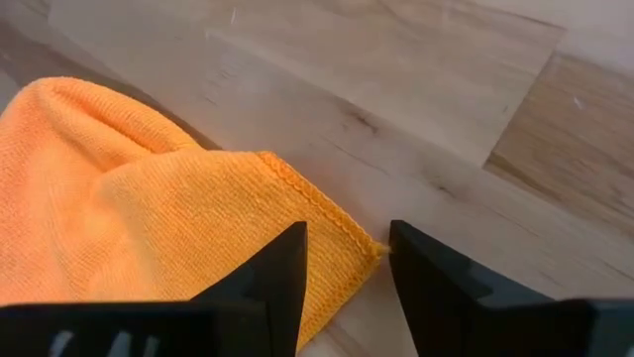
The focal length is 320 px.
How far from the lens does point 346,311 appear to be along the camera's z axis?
4.34 inches

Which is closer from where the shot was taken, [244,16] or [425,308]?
[425,308]

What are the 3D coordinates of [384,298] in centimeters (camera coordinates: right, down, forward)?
(2.0, 3.9, 10.4)

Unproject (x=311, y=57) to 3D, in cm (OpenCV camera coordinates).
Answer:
(-0.4, -4.4, 11.6)

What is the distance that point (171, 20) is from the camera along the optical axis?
149mm

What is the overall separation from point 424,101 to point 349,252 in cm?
5.4

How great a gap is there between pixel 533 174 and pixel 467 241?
0.084ft

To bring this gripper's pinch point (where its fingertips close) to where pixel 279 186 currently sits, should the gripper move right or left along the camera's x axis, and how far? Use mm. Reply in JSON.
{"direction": "left", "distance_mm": 26}

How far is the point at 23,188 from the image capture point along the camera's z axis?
0.535ft

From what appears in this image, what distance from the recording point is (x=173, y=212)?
127 millimetres

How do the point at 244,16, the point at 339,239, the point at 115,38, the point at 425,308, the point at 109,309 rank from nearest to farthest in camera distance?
1. the point at 109,309
2. the point at 425,308
3. the point at 339,239
4. the point at 244,16
5. the point at 115,38

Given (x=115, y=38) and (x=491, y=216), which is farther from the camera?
(x=115, y=38)

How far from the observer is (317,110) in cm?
11.5

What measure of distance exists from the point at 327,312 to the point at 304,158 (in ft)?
0.179

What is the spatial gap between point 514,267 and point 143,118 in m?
0.152

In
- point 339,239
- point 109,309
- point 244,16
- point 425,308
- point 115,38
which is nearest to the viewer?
point 109,309

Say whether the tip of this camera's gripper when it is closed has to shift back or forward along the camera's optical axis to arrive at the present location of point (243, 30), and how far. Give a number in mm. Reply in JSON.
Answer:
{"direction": "forward", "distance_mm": 21}

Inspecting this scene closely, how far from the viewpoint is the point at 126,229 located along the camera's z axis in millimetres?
138

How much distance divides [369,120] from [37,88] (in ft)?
0.563

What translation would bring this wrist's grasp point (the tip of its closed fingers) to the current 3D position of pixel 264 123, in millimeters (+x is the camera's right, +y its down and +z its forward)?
(-34, -40, 17)

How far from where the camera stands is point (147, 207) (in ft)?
0.427

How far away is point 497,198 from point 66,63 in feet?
0.782

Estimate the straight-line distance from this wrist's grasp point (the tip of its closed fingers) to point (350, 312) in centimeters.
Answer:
2.7

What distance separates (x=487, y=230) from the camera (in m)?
0.091

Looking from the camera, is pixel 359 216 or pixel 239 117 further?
pixel 239 117

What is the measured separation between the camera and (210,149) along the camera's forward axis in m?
0.138

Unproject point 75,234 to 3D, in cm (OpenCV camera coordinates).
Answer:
(-11.6, 2.6, 14.8)
